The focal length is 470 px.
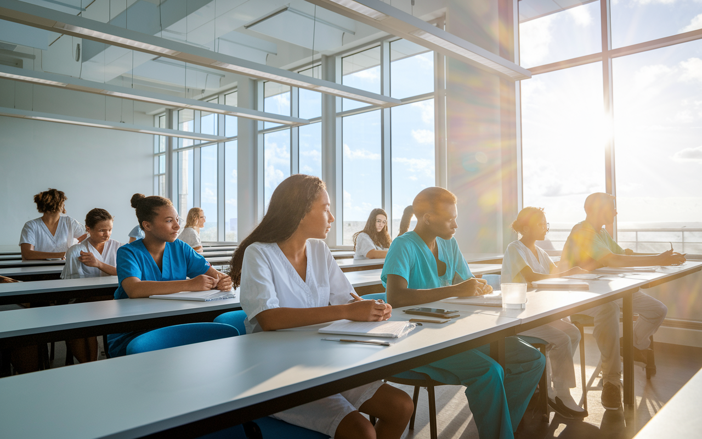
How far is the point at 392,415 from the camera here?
1.33 m

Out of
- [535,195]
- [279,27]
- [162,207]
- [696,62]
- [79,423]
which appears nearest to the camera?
[79,423]

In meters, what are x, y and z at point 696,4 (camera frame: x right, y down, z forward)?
(3.22, -2.01, 4.35)

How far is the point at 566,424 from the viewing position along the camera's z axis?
2348mm

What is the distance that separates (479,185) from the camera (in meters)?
5.61

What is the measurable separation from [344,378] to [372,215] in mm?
3746

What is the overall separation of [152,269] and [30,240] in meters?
2.84

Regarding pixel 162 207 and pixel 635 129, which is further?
pixel 635 129

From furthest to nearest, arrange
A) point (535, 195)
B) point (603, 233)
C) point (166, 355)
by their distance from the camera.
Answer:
1. point (535, 195)
2. point (603, 233)
3. point (166, 355)

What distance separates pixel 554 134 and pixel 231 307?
4464 mm

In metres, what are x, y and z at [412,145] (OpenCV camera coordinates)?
(0.88, -1.05, 6.65)

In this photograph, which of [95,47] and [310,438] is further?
[95,47]

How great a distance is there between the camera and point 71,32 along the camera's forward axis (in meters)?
3.31

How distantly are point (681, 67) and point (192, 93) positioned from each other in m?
8.98

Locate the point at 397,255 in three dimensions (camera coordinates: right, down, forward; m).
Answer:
(0.20, 0.15, 1.99)

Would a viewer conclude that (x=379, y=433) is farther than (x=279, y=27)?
No

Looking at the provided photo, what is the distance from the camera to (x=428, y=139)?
647 centimetres

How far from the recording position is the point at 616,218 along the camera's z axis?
15.7 feet

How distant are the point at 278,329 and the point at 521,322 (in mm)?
803

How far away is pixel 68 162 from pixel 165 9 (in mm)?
5780

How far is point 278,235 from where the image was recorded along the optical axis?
1654 mm

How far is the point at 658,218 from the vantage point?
14.9ft

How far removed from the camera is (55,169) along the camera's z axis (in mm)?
10211
